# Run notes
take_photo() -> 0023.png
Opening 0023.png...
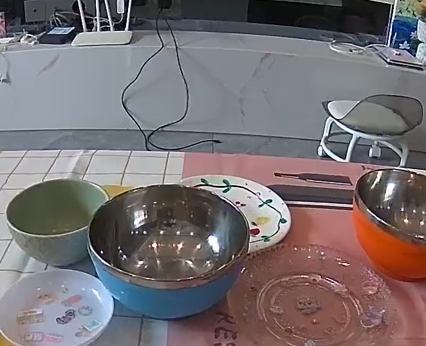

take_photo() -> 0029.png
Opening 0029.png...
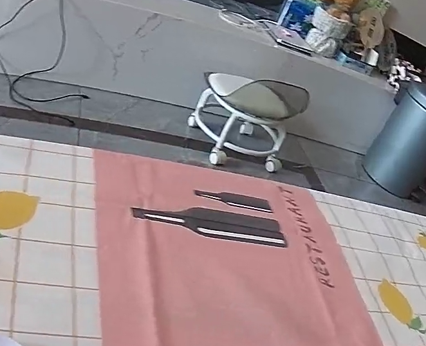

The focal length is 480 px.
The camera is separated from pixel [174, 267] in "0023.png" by 0.380 metres.
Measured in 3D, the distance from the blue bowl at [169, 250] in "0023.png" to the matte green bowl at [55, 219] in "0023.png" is 0.125 metres.
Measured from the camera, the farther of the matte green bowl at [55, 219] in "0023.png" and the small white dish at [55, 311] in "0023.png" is the matte green bowl.
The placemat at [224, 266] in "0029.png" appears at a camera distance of 0.443 metres.
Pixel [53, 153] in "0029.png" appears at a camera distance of 0.483 metres.
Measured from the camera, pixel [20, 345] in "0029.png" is 0.286 metres away.
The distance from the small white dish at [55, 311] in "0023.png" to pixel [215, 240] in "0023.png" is 0.142 metres.
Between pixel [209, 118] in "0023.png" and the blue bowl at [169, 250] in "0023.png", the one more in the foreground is the blue bowl at [169, 250] in "0023.png".
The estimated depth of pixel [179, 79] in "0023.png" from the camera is 1.509 metres.
